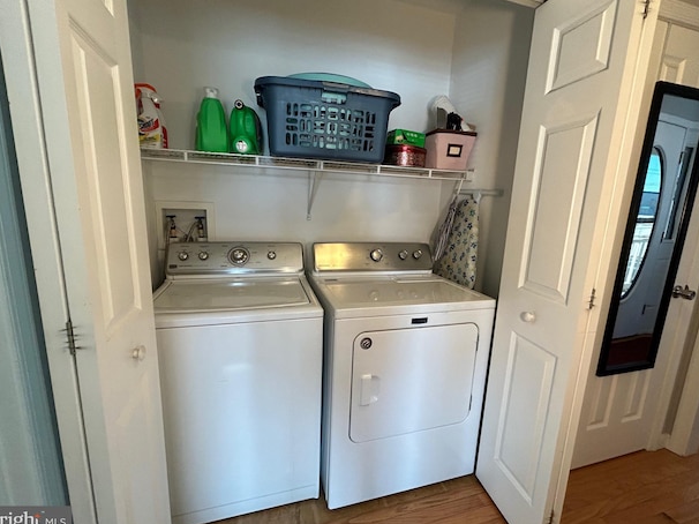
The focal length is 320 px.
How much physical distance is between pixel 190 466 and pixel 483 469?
1437 millimetres

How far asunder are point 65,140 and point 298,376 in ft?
3.69

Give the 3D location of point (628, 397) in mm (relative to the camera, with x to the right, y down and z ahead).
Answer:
(1596, 776, 1828)

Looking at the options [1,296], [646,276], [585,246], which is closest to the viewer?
[1,296]

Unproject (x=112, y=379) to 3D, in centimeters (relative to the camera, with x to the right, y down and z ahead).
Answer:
(-56, 27, 75)

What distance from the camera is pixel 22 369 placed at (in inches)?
26.2

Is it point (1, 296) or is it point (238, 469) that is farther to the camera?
point (238, 469)

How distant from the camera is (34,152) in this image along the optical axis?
59 centimetres

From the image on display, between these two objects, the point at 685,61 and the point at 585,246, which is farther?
the point at 685,61

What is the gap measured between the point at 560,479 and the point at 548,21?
179 cm

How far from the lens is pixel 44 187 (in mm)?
600

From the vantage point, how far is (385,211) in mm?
2152

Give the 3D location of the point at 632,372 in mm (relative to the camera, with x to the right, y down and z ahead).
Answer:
(1584, 615, 1782)

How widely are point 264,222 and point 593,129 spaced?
1.61 m

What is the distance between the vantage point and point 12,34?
0.55 metres

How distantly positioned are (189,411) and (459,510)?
1371 millimetres

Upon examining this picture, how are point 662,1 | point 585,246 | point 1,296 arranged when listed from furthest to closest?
point 662,1 → point 585,246 → point 1,296

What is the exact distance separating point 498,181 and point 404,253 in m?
0.68

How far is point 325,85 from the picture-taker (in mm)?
1424

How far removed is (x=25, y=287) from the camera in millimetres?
658

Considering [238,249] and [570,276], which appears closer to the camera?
[570,276]

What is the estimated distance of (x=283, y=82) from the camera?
4.57 feet

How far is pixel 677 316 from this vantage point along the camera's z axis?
1.79m
